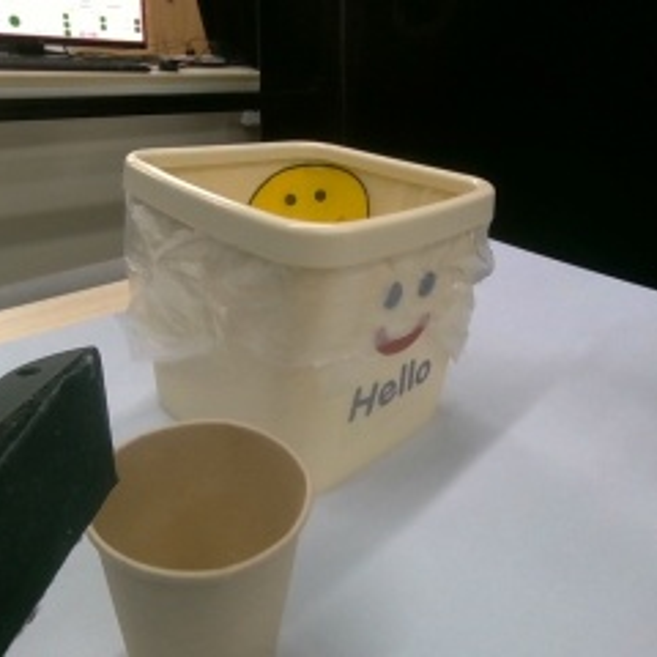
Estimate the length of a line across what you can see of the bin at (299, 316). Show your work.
True size ≈ 19.2 cm
Edges: (127, 316), (469, 316)
Size in the image = 469 - 127 = 342 px
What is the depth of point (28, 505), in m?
0.068
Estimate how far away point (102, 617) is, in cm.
23.7
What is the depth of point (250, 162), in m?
0.383
